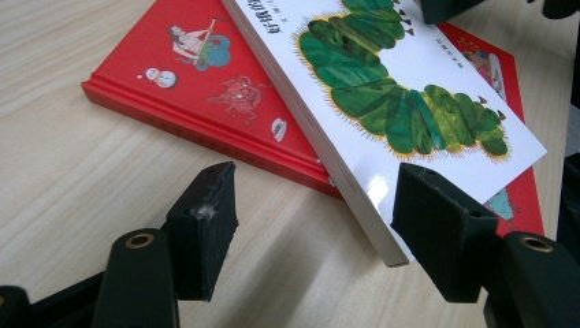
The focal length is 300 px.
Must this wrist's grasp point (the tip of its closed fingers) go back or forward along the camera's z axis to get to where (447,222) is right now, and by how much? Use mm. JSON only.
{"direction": "back", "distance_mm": 43}

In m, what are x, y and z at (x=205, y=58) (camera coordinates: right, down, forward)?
(-0.041, -0.053, 0.148)

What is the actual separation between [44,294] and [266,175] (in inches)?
3.62

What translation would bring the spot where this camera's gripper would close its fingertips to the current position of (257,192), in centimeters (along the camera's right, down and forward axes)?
(-2.5, 0.6, 2.4)

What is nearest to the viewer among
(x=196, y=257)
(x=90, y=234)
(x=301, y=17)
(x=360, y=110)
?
(x=196, y=257)

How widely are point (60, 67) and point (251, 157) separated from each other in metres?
0.097

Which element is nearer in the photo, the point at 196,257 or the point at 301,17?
the point at 196,257

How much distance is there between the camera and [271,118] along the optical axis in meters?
0.143

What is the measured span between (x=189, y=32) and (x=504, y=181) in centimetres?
18.0

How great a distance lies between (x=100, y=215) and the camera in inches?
4.51

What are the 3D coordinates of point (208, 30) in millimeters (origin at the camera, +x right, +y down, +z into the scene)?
(-42, -70, 156)

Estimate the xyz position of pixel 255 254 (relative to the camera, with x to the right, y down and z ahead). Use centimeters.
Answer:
(-1.4, 3.8, 12.4)

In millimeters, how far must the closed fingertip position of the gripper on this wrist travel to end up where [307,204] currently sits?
31

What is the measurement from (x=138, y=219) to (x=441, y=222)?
10.8cm

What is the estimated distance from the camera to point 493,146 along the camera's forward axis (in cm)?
16.3

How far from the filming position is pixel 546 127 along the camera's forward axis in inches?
8.93

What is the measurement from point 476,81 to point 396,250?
0.141 meters

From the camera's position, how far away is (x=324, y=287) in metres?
0.127

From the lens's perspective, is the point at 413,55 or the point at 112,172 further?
the point at 413,55

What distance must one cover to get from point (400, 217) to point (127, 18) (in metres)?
0.168

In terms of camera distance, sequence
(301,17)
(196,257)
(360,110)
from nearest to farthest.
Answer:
(196,257) < (360,110) < (301,17)

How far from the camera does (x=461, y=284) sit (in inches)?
2.66

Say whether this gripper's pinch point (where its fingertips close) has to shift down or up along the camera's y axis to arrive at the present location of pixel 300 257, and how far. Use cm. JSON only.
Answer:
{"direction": "down", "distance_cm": 3.4}

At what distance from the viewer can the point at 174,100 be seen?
133 mm

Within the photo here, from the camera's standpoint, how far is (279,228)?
132 millimetres

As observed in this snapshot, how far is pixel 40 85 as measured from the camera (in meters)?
0.129

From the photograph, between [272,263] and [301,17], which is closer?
[272,263]
